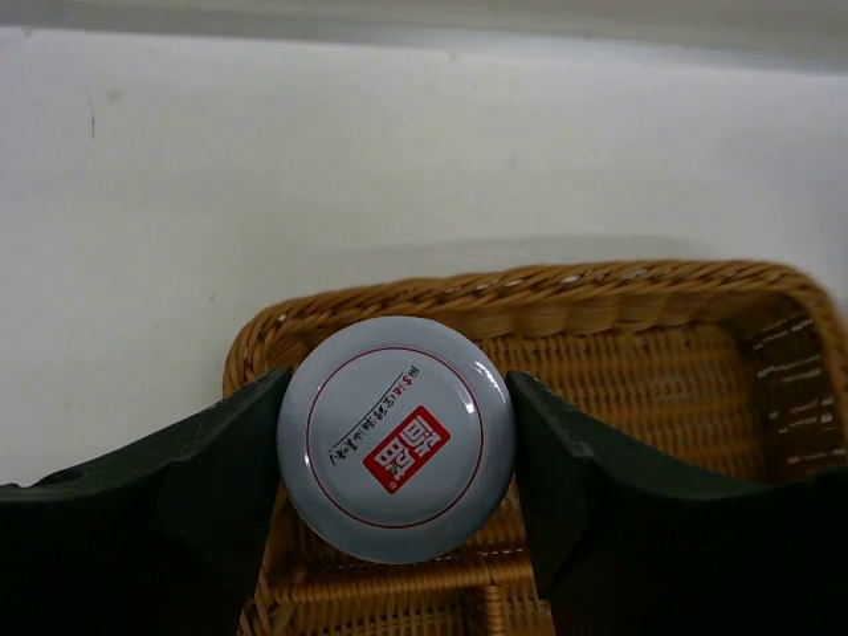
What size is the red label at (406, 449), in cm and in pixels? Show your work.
Actual size ≈ 1.8 cm
Opposite edges: (376, 479), (437, 420)
Size in the image = √((437 − 376)² + (479 − 420)²) = 85 px
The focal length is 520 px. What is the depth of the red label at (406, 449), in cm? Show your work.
Distance from the camera = focal length × actual size ÷ size in the image = 520 × 1.8 ÷ 85 = 11.0 cm
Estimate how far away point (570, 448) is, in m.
0.082
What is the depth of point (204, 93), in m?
0.319
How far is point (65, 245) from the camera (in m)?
0.292
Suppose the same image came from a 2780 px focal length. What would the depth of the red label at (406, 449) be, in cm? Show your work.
Distance from the camera = focal length × actual size ÷ size in the image = 2780 × 1.8 ÷ 85 = 58.9 cm
